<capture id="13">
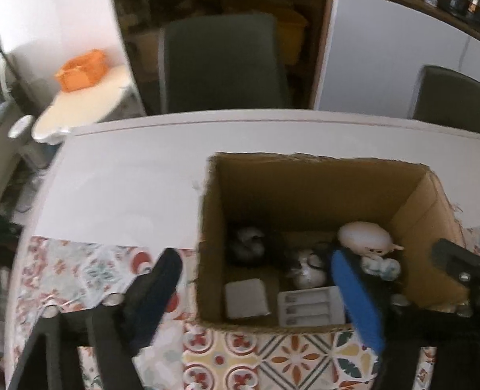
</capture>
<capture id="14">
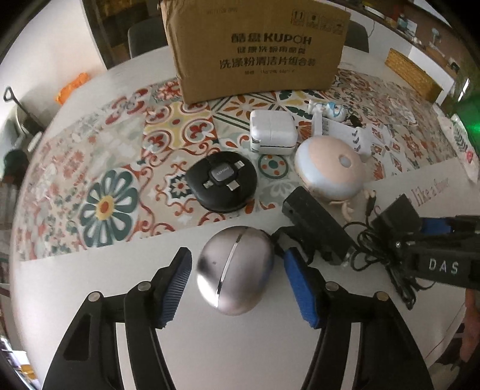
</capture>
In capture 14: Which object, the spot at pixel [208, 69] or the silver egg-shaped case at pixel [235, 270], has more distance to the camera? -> the spot at pixel [208, 69]
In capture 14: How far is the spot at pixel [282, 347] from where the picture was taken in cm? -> 10.9 centimeters
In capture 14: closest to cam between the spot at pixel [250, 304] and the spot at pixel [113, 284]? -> the spot at pixel [250, 304]
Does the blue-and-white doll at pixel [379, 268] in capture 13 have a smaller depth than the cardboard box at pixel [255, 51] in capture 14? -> no
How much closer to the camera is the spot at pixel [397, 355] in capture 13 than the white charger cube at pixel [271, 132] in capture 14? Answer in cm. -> 10.5 centimeters
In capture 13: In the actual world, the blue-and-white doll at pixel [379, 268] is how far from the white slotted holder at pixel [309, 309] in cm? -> 8.9 centimeters
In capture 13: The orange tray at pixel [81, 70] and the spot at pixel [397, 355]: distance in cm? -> 148.9 centimeters
